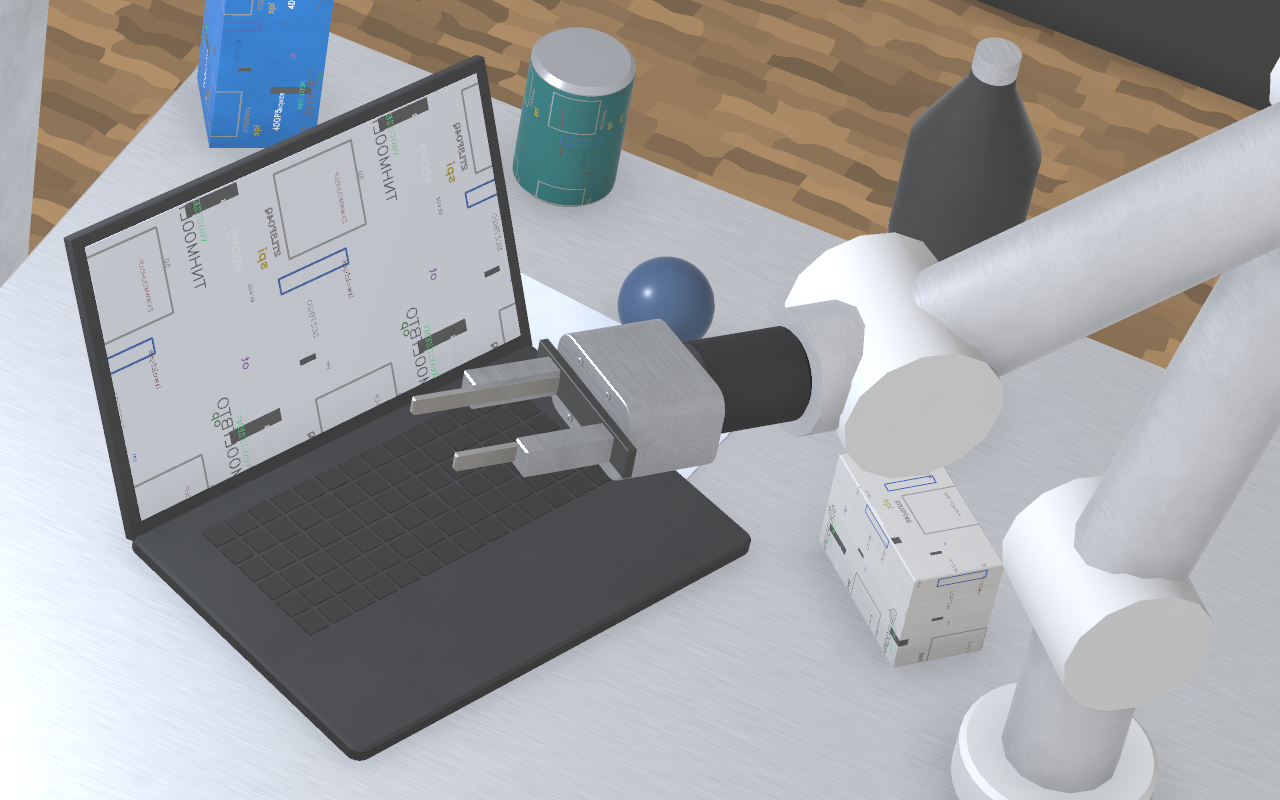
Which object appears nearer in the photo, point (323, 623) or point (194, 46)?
point (323, 623)

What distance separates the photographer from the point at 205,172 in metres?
3.450

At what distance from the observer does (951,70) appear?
4.822 m

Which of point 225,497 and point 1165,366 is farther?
point 1165,366

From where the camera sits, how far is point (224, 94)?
343.7 cm

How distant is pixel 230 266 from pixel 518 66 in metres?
1.595

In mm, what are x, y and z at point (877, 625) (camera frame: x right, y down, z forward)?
(154, 147, 3197)

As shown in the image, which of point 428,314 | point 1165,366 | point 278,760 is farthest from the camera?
point 1165,366

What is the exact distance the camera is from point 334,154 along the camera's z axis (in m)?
3.194

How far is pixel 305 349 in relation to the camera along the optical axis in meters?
3.214

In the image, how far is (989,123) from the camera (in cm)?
318.1

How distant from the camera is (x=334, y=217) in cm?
320.5

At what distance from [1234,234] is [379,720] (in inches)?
25.29

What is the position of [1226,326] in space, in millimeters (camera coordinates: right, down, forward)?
(341, -43, 2858)

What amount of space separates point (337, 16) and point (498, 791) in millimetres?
1807

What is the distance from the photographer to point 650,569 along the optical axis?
3.202 metres

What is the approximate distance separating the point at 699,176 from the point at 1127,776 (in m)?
1.632

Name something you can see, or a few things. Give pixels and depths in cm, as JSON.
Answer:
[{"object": "box", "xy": [911, 561], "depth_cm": 314.6}, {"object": "laptop", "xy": [316, 443], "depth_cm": 323.8}]
